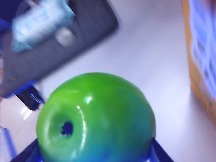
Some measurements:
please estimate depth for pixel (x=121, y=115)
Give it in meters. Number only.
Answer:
0.08
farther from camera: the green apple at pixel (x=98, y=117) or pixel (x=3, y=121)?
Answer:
pixel (x=3, y=121)
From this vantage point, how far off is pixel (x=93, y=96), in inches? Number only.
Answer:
3
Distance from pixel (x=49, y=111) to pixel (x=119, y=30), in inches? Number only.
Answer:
14
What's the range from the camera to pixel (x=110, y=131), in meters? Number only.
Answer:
0.08
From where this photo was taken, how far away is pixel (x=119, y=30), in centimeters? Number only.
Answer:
41
